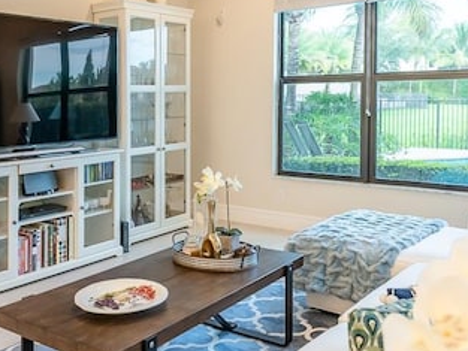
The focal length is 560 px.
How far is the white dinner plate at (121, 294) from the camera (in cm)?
215.4
